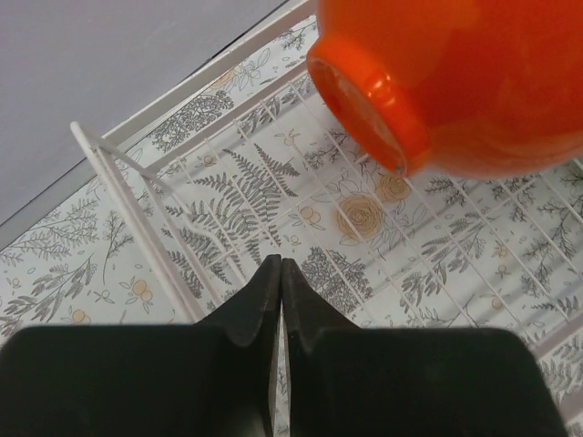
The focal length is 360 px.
Operator: I need to know which of the spot at [41, 264] and the spot at [257, 414] is farther from the camera. Tell me briefly.
Robot: The spot at [41, 264] is farther.
Operator: Can you tell me whether the spot at [323, 119] or the spot at [35, 76] is closer to the camera? Tell me briefly.
Robot: The spot at [35, 76], it seems.
Operator: Tell me the distance from the camera to the spot at [196, 115]. Tell me briefly.
Robot: About 32.7 cm.
Operator: What's the range from the camera to the spot at [338, 205]? Tell me briefly.
Robot: 30.2 cm.
Operator: distance from the spot at [397, 310] to the spot at [196, 115]? Tell me briefly.
Robot: 24.4 cm or so.
Operator: Please tell me the depth of the spot at [397, 310] as seen from the camera. Tell me briefly.
Robot: Maybe 28.4 cm.
